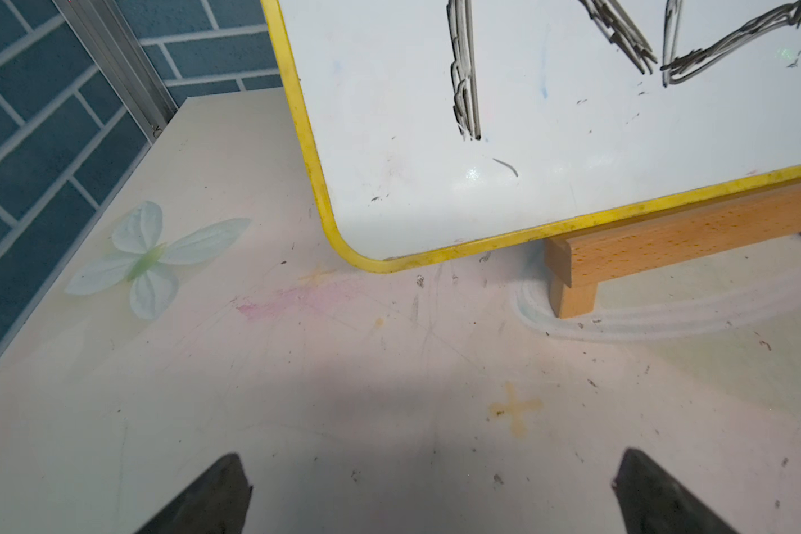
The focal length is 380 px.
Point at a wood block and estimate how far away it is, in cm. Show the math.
Location: (628, 247)
Opposite edges: (756, 189), (768, 238)
Apparent size = √((768 - 756)² + (238 - 189)²) = 50 px
Actual size ≈ 2.1 cm
Distance from the camera = focal length · actual size / apparent size = 380 · 2.1 / 50 = 16.0 cm
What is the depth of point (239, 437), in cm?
17.4
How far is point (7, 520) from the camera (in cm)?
16.0
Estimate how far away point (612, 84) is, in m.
0.152
